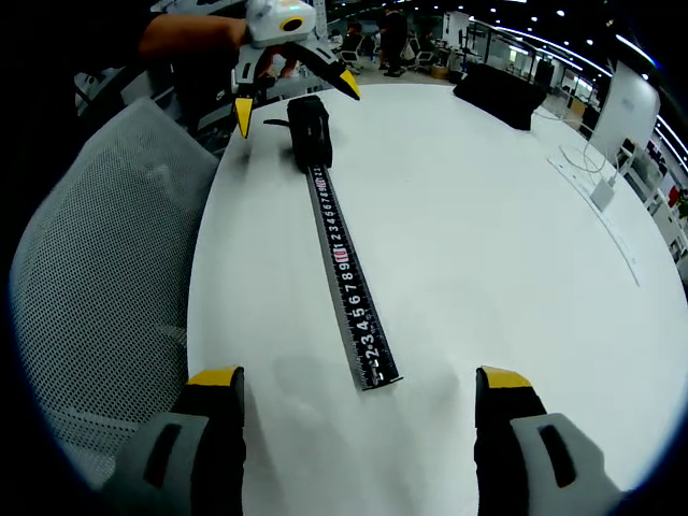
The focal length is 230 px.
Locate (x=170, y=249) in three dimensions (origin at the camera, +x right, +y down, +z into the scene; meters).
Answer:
(-0.216, -0.016, 0.206)

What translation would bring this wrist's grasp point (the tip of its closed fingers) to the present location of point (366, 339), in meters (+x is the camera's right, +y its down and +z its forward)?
(0.004, -0.013, 0.016)

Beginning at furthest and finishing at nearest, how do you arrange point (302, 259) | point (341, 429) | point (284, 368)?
point (302, 259) > point (284, 368) > point (341, 429)

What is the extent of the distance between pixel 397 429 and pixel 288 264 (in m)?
0.154

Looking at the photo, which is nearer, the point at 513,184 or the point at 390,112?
the point at 513,184

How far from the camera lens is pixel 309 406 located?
0.130m

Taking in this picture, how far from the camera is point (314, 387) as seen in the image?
5.40 inches

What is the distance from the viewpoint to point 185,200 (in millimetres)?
247

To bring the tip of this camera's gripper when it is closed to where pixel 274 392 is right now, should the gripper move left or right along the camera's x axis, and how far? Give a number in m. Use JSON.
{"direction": "left", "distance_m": 0.059}

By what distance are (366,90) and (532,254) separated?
531 mm

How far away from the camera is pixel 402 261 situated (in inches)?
7.30

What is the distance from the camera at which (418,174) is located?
0.247 meters

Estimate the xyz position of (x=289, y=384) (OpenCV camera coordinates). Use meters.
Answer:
(-0.044, 0.084, 0.139)

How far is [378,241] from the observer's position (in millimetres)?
198

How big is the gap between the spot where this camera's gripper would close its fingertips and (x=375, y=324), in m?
0.032

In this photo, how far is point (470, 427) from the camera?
11.1 centimetres

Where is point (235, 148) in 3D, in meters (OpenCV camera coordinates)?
(-0.210, -0.206, 0.333)

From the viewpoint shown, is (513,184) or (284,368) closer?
(284,368)

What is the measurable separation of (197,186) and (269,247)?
0.202m

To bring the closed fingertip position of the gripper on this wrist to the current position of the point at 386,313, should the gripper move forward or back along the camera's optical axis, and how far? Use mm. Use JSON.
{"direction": "forward", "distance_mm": 37}

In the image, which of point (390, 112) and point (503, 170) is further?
point (390, 112)

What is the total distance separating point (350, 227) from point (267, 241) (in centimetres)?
8.1

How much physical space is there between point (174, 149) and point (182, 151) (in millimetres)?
16

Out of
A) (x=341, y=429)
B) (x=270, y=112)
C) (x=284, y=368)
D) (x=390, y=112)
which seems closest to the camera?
(x=341, y=429)

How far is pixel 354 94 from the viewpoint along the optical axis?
0.841 feet

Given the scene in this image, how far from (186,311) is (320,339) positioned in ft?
0.544

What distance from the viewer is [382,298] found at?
16.9 cm
